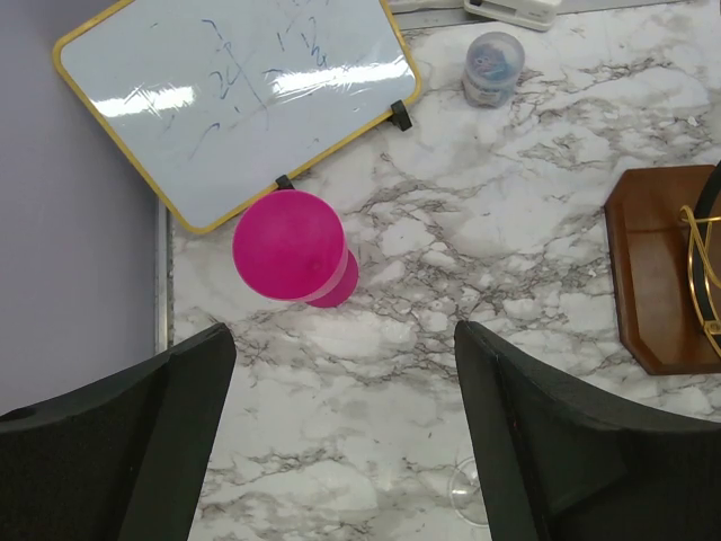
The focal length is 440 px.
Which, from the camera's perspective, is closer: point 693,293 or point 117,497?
point 117,497

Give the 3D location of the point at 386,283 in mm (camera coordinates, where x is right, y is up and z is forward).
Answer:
(24, -8, 480)

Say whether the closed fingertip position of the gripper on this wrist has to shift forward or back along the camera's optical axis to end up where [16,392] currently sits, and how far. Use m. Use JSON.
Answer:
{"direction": "forward", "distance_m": 0.177}

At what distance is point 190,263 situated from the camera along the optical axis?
0.498 m

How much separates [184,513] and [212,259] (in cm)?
41.7

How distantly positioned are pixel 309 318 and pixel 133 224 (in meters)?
0.222

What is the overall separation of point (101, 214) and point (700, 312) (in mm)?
596

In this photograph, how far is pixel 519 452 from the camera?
91 mm

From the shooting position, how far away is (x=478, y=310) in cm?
46.9

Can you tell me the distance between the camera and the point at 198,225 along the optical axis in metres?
0.470

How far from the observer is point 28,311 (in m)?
0.343

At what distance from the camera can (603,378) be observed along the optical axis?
45.1 cm

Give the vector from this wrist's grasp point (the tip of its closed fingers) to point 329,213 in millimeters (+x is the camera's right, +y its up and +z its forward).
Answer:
(-19, 66, 183)

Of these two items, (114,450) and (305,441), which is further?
(305,441)

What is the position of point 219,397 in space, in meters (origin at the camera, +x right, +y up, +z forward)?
(-0.044, -0.037, 0.134)

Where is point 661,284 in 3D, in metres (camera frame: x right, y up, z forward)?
(0.301, -0.008, 0.443)

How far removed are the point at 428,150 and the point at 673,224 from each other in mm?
266

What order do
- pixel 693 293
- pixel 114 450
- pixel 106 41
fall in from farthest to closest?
pixel 693 293
pixel 106 41
pixel 114 450

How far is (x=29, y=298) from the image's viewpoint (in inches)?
13.58

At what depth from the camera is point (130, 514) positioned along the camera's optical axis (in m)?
0.082

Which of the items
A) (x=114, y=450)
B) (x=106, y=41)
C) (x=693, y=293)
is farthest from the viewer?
(x=693, y=293)

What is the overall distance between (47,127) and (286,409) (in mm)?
344

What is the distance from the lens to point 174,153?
0.441 m

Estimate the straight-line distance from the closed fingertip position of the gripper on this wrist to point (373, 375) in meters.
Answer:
0.331

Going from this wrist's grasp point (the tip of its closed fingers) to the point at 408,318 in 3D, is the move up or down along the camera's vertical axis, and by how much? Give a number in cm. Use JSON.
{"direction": "down", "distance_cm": 2.6}

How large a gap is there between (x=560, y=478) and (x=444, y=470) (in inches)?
16.34
